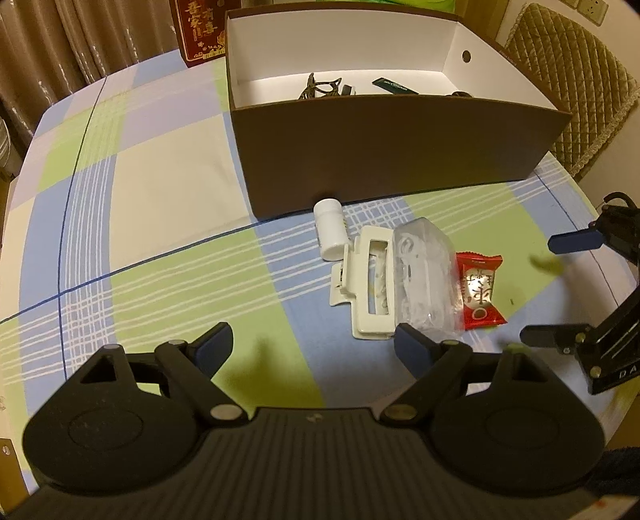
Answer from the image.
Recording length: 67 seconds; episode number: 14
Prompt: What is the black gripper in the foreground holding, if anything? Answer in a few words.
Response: Nothing, it is empty

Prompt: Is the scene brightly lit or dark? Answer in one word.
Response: Bright

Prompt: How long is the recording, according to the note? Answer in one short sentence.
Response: The recording is 67 seconds long.

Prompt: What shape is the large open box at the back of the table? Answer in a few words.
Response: Long and rectangular

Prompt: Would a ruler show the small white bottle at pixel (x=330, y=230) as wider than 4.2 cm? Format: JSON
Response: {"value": false}

